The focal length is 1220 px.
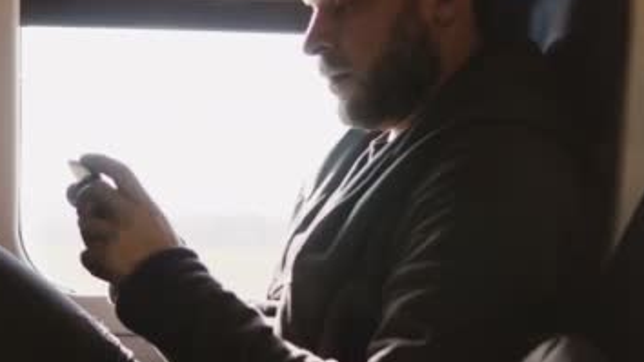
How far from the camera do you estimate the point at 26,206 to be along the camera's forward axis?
1765mm

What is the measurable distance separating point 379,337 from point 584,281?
0.23 metres

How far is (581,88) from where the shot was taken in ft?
4.41

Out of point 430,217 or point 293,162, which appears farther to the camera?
point 293,162

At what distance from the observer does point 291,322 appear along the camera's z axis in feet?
4.31

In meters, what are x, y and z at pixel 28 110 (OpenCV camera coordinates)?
(-0.43, -0.10, 1.78)

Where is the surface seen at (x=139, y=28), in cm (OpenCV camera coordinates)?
(-26, -22, 176)

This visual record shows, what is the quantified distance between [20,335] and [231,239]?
0.50 meters

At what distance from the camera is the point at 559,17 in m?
1.38

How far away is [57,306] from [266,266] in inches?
18.6

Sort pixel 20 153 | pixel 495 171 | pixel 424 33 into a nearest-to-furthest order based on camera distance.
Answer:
pixel 495 171 → pixel 424 33 → pixel 20 153

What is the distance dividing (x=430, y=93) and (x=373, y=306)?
289 millimetres

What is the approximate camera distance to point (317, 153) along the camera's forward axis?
1.88m

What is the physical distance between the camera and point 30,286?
1.49 m

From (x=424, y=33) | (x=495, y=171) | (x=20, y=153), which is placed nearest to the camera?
(x=495, y=171)

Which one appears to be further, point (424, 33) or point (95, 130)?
point (95, 130)

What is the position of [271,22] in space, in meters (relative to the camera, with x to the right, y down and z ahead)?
(-0.07, -0.23, 1.78)

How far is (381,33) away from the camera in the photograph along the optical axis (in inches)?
54.8

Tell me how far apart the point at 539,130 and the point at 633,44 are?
138 mm

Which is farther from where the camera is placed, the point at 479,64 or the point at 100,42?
the point at 100,42

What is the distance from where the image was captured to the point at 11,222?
1.71 m

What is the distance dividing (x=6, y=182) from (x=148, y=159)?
0.24 m

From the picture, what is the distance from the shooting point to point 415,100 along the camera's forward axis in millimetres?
1396
